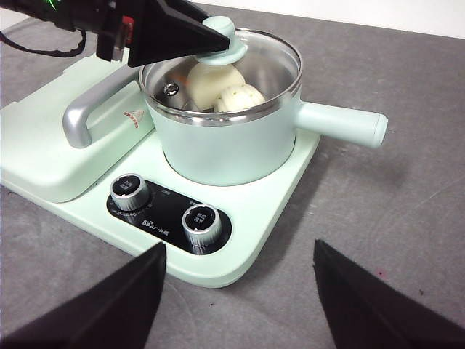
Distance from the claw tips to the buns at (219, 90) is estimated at 25.9 centimeters.
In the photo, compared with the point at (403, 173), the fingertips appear lower.
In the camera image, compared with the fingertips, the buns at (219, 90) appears higher.
